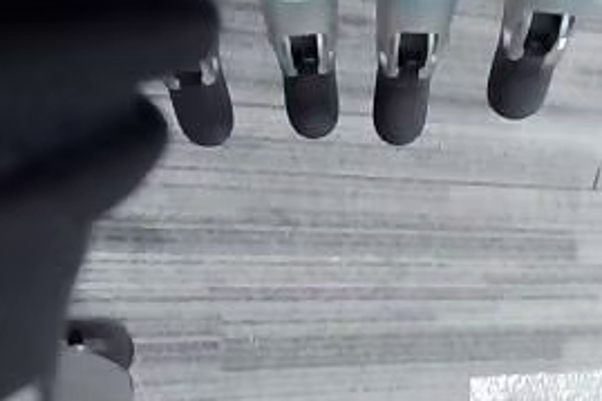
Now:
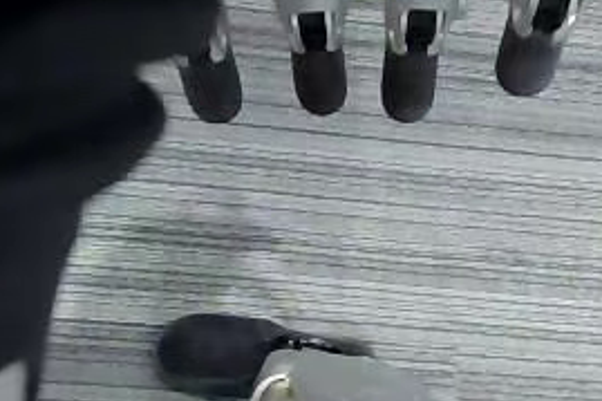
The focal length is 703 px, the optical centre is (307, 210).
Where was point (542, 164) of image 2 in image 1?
hidden
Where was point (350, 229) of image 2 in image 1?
hidden
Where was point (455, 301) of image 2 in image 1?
[220, 267]
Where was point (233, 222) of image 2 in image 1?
out of view
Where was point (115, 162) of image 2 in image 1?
on the gripper
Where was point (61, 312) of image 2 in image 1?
out of view
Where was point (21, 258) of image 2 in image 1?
on the gripper
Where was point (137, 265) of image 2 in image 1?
out of view
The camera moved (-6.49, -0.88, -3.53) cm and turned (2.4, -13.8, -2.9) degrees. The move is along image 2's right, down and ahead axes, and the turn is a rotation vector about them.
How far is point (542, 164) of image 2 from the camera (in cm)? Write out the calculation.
In image 1: hidden, so can't triangulate
Depth by eye: about 65.9 cm
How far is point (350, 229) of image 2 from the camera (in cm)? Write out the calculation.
In image 1: hidden, so can't triangulate
Depth by eye: about 63.6 cm
